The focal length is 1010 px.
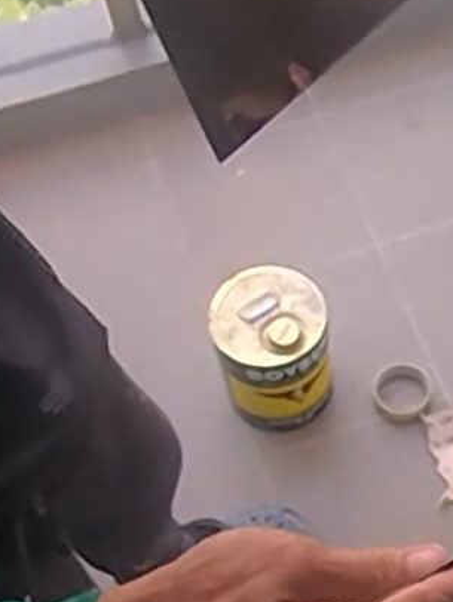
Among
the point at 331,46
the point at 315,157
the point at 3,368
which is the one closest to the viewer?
the point at 331,46

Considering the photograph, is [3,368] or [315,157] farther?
[315,157]

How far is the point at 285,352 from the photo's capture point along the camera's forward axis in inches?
52.23

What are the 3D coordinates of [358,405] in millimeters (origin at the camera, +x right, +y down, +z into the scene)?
(195, 153, 1478)

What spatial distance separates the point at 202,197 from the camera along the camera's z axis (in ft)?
5.767

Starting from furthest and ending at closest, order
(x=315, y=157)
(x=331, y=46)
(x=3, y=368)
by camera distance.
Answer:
(x=315, y=157), (x=3, y=368), (x=331, y=46)

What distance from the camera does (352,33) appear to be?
405 mm

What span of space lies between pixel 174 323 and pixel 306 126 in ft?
1.386

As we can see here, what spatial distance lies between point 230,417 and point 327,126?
55.3 cm

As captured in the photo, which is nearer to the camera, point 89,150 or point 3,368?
point 3,368

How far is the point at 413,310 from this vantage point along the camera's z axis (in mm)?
1580

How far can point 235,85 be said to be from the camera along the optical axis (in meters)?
0.423

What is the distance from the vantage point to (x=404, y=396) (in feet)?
4.775

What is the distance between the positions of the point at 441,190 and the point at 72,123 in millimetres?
641

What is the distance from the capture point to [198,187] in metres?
1.770

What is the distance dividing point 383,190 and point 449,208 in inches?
4.50

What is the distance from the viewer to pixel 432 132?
171.2 cm

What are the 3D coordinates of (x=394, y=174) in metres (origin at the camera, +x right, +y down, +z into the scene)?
(0.280, -0.209, 1.702)

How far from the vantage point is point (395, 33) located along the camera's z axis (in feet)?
5.995

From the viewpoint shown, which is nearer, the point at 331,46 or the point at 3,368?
the point at 331,46

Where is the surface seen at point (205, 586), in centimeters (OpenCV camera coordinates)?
(-0.8, 10.3, 35.7)

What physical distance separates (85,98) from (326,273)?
0.539m

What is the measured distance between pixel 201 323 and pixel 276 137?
35.9 centimetres
